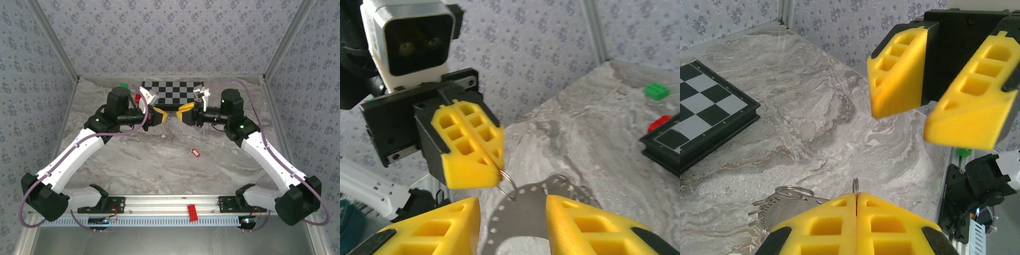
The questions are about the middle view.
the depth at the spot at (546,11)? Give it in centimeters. ~68.9 cm
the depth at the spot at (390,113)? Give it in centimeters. ~14.4 cm
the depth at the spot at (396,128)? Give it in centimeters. ~15.4 cm
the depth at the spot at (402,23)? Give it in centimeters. ~11.0 cm
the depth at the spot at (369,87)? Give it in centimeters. ~21.7 cm
